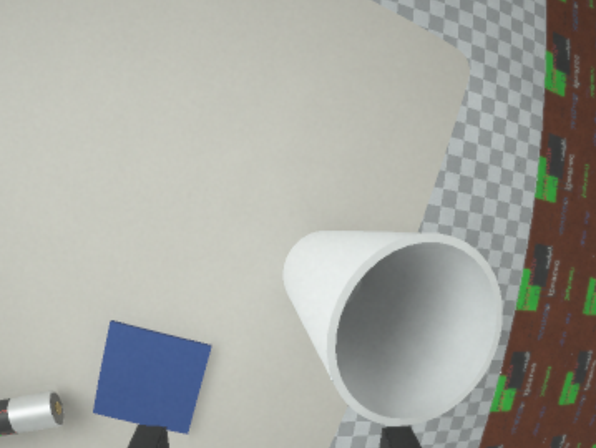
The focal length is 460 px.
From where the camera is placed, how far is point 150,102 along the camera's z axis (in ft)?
0.748

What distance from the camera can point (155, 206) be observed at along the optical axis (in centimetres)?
23.3

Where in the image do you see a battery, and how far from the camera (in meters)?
(7, 417), 0.200 meters

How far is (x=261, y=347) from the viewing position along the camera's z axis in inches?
10.00

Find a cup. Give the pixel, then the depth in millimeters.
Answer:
(397, 317), 218 millimeters

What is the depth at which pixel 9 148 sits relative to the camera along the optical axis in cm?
21.0

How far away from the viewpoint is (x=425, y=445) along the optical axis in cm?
29.0

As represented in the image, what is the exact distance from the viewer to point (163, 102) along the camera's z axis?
0.754 feet

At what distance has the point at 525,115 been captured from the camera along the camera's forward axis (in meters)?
0.286

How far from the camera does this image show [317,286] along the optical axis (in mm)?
169

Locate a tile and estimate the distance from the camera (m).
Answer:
(150, 377), 0.236 m
